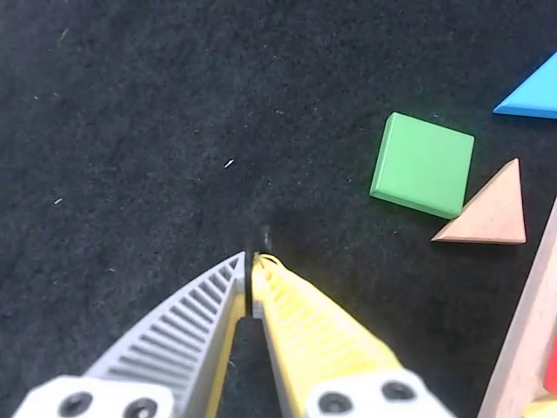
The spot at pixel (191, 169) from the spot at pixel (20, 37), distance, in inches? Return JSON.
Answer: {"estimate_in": 3.8}
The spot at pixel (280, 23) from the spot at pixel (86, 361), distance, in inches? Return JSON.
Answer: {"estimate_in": 6.2}
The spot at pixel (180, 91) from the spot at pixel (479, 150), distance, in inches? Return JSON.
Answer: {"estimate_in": 5.0}
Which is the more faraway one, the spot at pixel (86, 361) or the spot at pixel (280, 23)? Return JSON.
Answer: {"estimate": "spot at pixel (280, 23)"}
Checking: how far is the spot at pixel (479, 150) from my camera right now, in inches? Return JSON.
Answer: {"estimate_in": 6.6}
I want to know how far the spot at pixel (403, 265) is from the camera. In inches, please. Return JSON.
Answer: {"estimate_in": 6.1}
